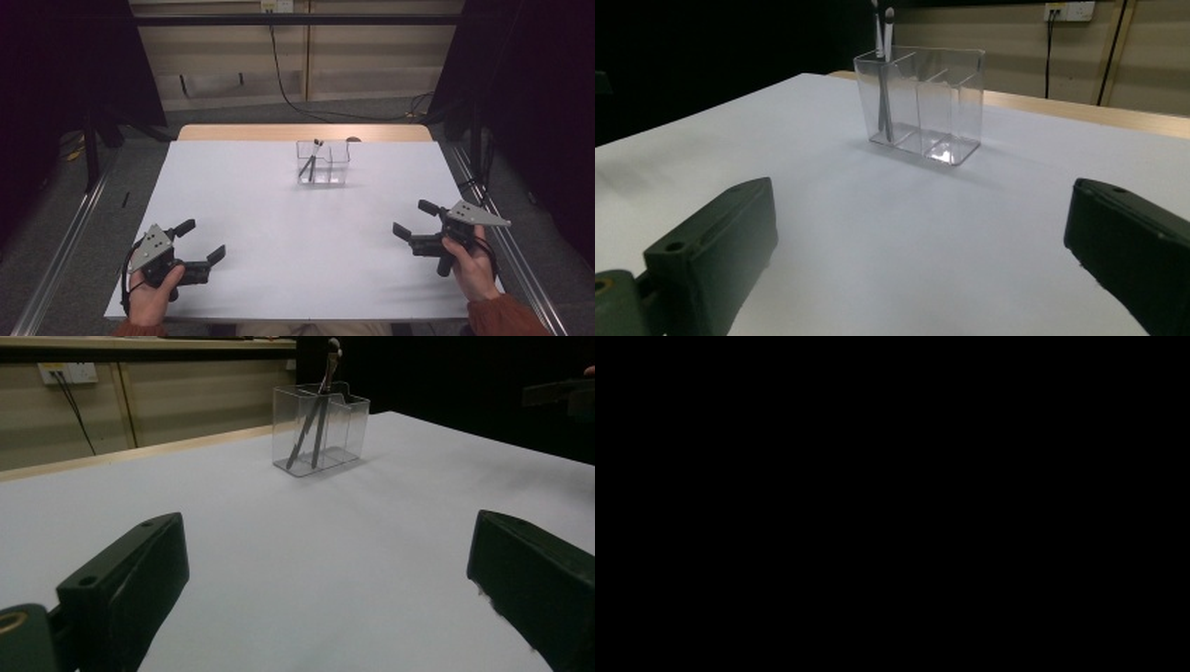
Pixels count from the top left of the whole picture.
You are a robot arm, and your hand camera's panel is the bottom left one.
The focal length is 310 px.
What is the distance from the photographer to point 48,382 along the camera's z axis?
3.592ft

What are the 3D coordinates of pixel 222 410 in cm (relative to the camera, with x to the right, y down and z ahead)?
(-40.1, -49.8, 161.1)

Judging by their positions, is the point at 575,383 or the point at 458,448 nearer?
the point at 575,383

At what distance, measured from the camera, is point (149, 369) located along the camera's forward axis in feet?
4.310

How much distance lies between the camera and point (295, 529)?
29.1 cm

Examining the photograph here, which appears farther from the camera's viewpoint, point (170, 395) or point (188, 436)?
point (188, 436)

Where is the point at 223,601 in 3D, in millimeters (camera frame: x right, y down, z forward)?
(-52, 68, 213)

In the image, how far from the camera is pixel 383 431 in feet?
1.920

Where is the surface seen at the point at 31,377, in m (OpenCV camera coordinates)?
(-0.939, -0.450, 1.066)

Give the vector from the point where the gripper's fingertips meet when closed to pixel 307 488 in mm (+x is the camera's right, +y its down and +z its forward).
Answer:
(2, -26, 249)

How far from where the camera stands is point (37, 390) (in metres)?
1.089

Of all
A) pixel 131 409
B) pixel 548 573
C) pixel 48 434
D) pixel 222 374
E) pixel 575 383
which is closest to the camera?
pixel 548 573

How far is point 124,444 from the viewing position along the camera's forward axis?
4.503 feet

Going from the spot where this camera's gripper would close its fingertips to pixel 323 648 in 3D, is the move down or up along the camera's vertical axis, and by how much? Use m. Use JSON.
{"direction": "down", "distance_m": 0.081}

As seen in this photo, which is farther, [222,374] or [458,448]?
[222,374]

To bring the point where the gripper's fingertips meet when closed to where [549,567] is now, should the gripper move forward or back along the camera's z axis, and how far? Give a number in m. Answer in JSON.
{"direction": "back", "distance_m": 0.048}

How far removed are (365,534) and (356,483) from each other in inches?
4.19

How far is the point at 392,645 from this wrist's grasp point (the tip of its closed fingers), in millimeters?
123

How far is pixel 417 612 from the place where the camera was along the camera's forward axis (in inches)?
8.45

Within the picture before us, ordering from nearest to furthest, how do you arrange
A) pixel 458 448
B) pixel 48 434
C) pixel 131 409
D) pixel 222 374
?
1. pixel 458 448
2. pixel 48 434
3. pixel 131 409
4. pixel 222 374

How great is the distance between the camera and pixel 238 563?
0.806ft

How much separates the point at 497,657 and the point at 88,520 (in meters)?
0.343

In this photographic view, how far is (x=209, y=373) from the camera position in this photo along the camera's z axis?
148.3 cm

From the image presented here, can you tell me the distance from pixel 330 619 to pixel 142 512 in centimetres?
21.0

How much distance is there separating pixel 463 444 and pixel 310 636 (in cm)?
49.3

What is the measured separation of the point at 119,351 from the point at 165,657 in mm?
1006

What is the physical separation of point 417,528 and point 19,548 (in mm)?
350
